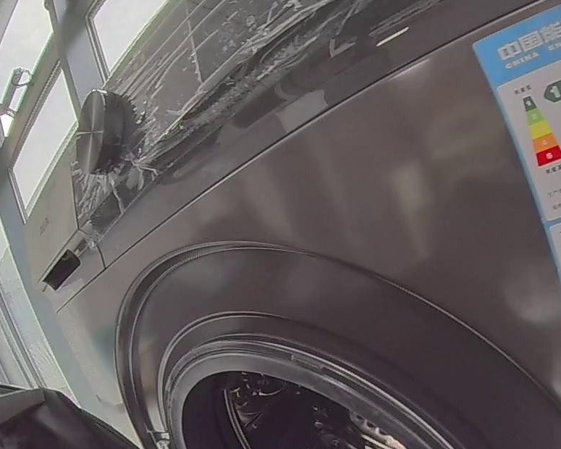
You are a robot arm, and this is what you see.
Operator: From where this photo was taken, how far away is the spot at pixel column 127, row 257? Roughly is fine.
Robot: 29cm
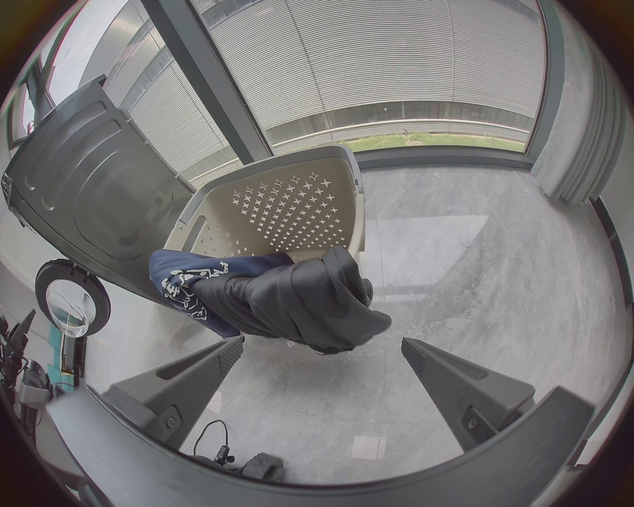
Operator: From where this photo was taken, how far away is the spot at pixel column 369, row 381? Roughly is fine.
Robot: 36cm
